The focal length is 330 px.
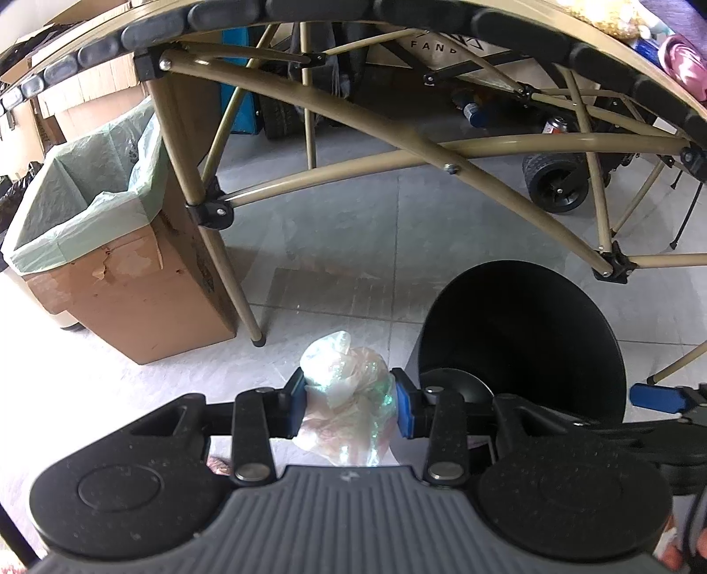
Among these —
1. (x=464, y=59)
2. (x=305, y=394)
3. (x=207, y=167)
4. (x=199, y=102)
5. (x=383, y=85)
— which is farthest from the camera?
(x=383, y=85)

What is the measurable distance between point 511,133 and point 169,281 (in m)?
1.060

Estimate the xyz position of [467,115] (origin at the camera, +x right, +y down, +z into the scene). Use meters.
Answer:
(0.370, -0.573, 0.902)

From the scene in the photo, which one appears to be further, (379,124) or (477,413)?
(379,124)

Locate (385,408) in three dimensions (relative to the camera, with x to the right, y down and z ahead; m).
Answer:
(0.014, 0.048, 0.132)

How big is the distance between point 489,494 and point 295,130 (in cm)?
91.5

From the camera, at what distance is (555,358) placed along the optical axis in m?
0.334

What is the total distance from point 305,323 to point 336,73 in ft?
1.625

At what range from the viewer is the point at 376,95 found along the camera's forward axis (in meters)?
0.988

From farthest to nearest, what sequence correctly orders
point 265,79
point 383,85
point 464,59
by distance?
point 383,85
point 464,59
point 265,79

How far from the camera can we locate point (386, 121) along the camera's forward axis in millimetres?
177

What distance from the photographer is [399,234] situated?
2.170 feet

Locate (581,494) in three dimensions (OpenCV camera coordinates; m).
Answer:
(0.045, 0.039, 0.044)

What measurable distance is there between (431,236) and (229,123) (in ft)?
1.548

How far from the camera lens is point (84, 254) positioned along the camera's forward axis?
255 mm

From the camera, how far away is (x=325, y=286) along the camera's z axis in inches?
23.44

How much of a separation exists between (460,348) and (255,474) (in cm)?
43.5

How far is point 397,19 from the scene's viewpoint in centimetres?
6.9

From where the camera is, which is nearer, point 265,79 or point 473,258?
point 265,79

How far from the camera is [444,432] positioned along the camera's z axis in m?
0.074

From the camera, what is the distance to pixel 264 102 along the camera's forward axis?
28.15 inches

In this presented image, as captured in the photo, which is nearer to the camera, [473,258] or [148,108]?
[148,108]

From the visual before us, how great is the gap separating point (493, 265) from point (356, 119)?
18.9cm
